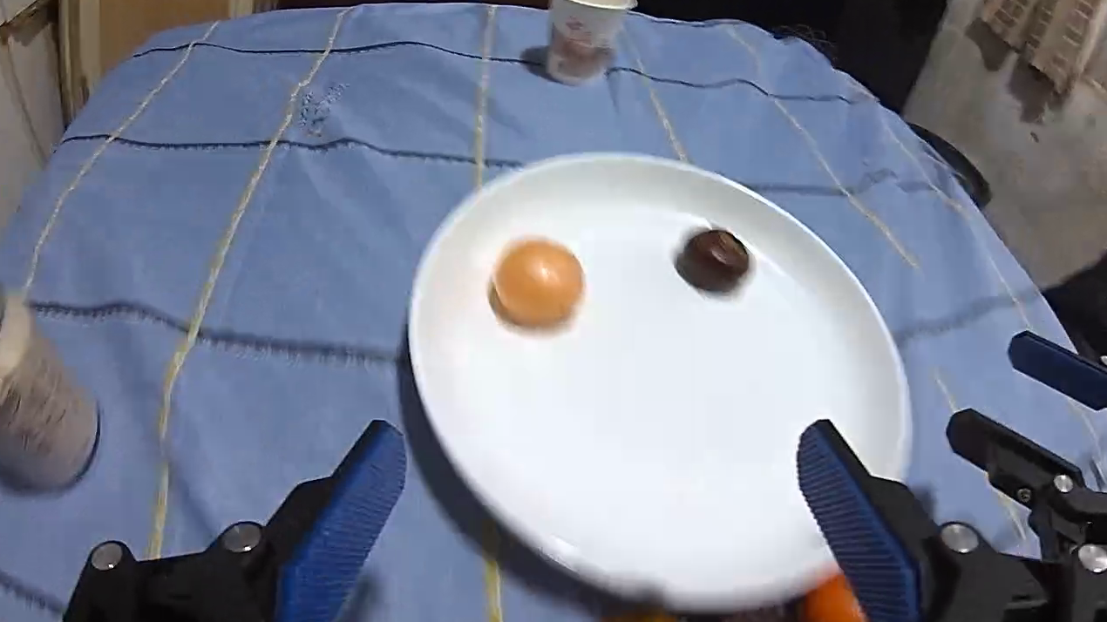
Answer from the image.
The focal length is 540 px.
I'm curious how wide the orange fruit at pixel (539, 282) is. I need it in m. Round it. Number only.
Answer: 0.04
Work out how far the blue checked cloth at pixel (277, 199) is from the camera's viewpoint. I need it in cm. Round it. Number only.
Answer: 29
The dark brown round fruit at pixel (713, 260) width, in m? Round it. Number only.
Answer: 0.04
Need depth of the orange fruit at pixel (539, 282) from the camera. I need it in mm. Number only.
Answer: 252
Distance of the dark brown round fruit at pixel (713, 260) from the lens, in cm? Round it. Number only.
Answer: 30
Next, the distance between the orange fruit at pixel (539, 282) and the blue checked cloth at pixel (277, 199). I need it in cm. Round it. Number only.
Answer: 19
